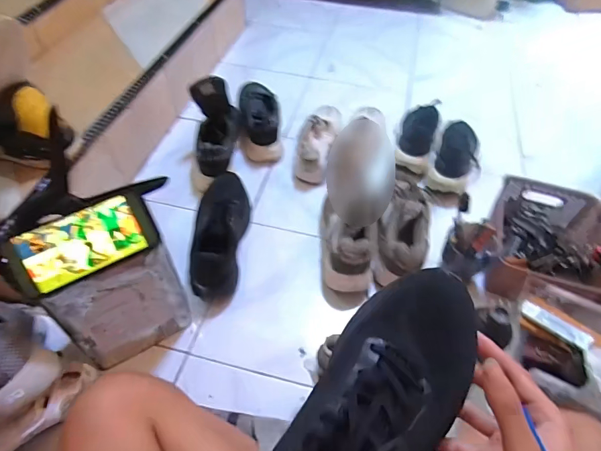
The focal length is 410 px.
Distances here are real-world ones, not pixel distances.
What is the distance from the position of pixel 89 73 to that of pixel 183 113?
274 mm

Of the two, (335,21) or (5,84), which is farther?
(335,21)

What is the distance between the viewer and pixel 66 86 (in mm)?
1006

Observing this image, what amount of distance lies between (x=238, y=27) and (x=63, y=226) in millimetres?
1120

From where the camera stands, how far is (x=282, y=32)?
4.632 feet

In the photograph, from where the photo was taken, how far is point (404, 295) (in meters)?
0.335

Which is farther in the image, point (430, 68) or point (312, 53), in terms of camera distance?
point (312, 53)

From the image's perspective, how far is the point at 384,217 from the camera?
2.605 ft

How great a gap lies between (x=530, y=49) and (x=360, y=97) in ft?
2.288

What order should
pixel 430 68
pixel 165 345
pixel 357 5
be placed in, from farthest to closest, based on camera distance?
pixel 357 5 → pixel 430 68 → pixel 165 345

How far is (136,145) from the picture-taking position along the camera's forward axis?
3.064 ft

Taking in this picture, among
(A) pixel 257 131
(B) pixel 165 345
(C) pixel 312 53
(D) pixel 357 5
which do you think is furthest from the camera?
(D) pixel 357 5

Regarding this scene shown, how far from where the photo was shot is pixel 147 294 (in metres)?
0.606

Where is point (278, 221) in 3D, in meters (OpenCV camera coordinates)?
(-0.047, -0.009, 0.873)

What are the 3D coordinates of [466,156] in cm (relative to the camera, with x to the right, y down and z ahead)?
(36.9, -15.4, 90.4)

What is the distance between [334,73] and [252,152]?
0.427 meters

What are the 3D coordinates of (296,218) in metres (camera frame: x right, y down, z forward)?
(-0.008, -0.015, 0.880)

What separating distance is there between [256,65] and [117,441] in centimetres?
110.2

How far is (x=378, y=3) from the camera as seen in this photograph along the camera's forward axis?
5.025 ft

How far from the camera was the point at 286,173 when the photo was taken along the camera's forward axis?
0.966 m

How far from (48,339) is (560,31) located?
175.1 cm

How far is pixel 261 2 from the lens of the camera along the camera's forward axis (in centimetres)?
151.7

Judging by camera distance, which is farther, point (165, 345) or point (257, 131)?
point (257, 131)
